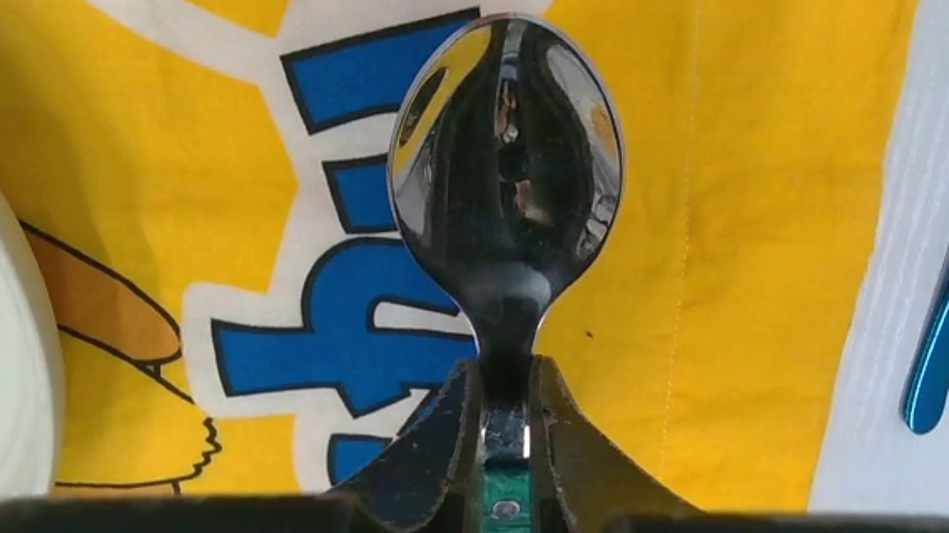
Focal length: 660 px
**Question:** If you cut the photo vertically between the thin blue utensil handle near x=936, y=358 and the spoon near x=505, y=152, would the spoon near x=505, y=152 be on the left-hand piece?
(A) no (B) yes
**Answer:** (B) yes

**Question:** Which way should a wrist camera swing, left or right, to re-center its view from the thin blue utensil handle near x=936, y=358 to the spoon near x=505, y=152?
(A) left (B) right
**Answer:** (A) left

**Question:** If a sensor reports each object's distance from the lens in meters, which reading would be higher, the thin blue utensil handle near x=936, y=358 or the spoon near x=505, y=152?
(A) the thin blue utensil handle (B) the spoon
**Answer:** (A) the thin blue utensil handle

